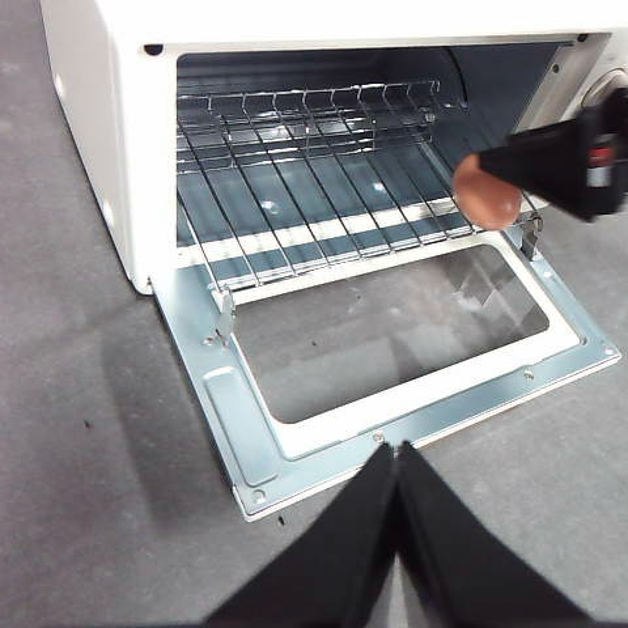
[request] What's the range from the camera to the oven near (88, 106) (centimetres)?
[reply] 32.9 cm
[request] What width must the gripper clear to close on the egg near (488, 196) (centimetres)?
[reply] 3.4 cm
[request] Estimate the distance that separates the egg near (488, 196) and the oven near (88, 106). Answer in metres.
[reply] 0.249 m
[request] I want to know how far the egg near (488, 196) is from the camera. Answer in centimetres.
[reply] 40.9 cm
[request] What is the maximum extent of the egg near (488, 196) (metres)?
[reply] 0.056 m
